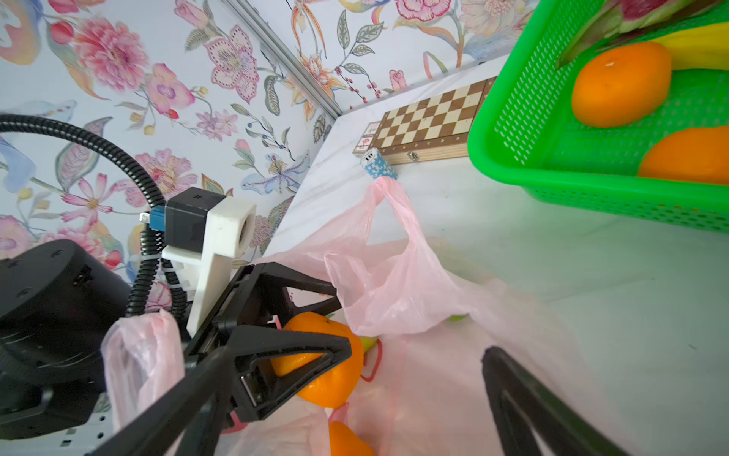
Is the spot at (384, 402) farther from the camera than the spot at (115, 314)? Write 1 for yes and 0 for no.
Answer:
1
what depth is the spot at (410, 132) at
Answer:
47.4 centimeters
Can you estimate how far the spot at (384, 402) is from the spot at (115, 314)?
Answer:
27.3 centimeters
